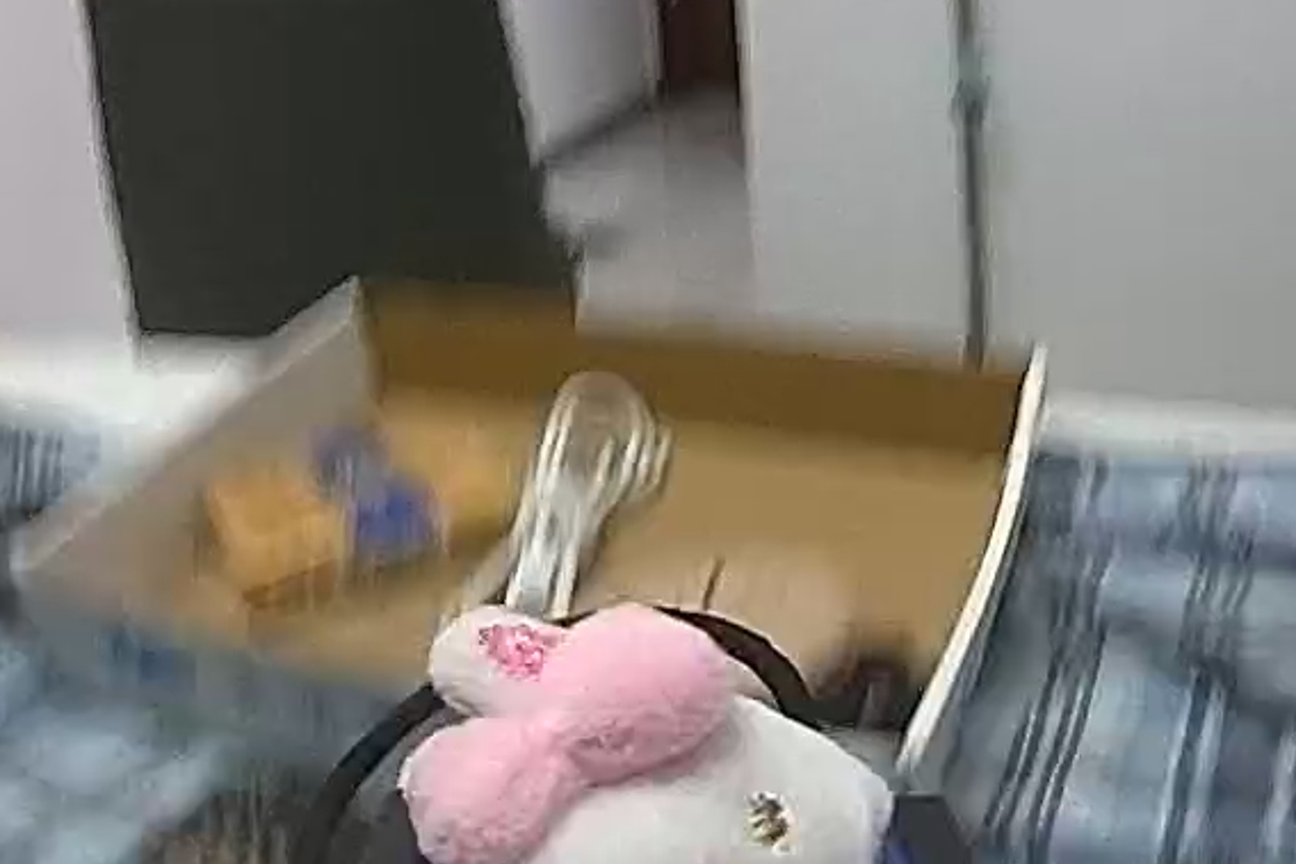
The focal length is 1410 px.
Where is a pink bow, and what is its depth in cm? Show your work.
Pixel: (633, 694)
Opposite edges: (415, 826), (715, 643)
Size in pixels = √((715 − 415)² + (826 − 643)²) = 351 px
Real size ≈ 2.8 cm
Depth = focal length × real size / size in pixels = 1410 × 2.8 / 351 = 11.2 cm
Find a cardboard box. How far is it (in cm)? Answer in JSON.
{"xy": [886, 466], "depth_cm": 43.6}
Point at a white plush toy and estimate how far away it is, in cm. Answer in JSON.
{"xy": [658, 858], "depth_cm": 10.3}
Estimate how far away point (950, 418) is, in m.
0.425
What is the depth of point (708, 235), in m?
3.210
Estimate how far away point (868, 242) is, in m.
1.489
